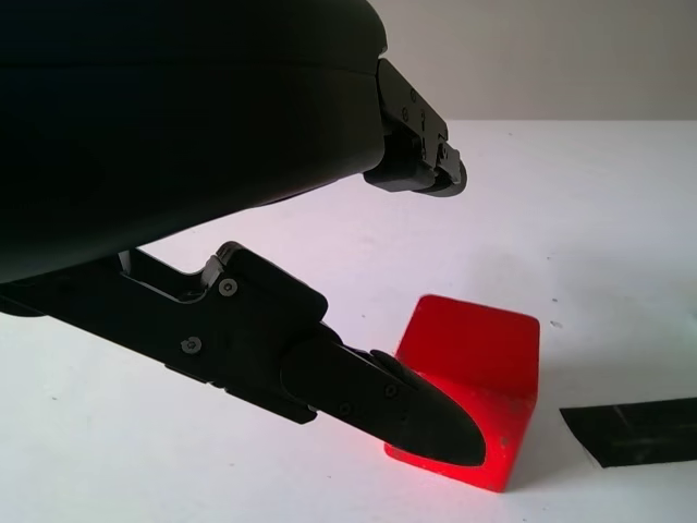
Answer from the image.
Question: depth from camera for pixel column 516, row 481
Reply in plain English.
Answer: Estimated at 6.1 inches.

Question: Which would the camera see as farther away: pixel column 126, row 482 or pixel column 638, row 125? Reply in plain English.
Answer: Farther: pixel column 638, row 125

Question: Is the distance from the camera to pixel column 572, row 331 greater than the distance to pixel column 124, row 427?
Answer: yes

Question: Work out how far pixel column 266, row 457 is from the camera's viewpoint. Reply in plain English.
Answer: Close to 6.6 inches.

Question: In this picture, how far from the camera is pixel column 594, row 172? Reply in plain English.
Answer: The camera is 13.5 inches from pixel column 594, row 172.

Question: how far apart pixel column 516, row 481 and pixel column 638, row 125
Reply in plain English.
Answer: My estimate is 15.8 inches.

